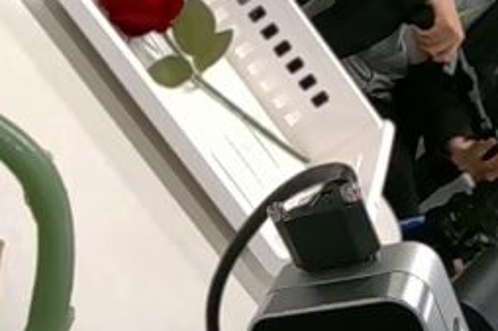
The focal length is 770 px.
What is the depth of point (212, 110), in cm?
81.4
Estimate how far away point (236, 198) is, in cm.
68.3
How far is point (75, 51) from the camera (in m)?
0.68
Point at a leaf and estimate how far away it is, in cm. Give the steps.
Location: (197, 24)
Edges: (183, 50), (206, 7)
Apparent size = sqrt((206 - 183)^2 + (50 - 7)^2) = 49 px
Actual size: about 4.9 cm
Distance from the camera = focal length * actual size / apparent size = 770 * 4.9 / 49 = 77.0 cm
